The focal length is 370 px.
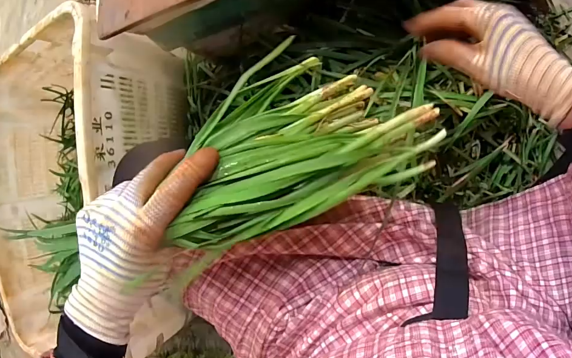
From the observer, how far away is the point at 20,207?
78.5 centimetres

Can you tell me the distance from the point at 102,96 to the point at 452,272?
575 mm

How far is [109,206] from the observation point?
0.26m

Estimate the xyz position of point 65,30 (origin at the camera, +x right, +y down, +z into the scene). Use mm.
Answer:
(-440, -294, 597)

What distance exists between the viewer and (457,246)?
0.34m

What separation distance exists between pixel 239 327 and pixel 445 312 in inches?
8.76

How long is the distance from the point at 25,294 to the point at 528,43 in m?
1.03

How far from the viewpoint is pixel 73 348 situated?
24.6 cm

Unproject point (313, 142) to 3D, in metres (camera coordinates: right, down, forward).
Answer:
(0.021, -0.028, 0.285)

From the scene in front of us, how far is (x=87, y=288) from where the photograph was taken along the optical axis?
27.0cm

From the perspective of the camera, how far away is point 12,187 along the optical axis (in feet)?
2.52

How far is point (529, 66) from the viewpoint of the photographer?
227 mm

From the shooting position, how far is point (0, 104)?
723mm

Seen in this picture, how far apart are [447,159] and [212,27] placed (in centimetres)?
41.7

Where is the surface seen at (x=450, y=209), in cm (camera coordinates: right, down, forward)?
(19.2, 3.5, 40.6)

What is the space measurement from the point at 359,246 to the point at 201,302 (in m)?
0.20

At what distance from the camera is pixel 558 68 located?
21.7 centimetres

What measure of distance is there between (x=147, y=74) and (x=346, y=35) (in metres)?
0.42
